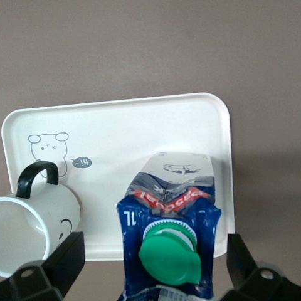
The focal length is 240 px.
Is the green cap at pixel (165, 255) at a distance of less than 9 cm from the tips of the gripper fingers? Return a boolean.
True
